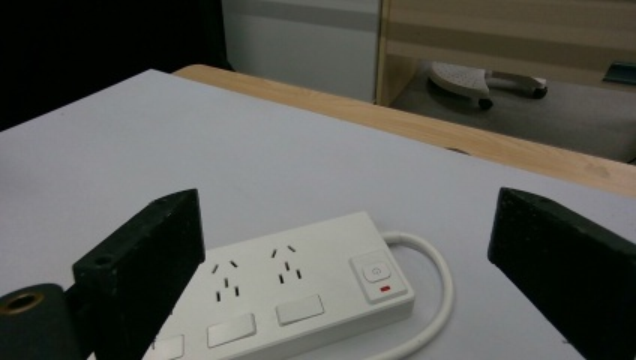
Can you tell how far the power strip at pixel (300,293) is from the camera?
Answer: about 218 mm
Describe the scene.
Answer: Two black gripper jaws are spread apart above a table with a pale covering and a wooden edge. A white power strip with sockets, switches and a thick white cable lies at the bottom of the view. Beyond the table are a grey floor, pale panels and the wheeled base of what looks like a chair.
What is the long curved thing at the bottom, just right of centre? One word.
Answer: Cable
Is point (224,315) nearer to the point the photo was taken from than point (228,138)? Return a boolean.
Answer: true
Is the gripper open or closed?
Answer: It is open.
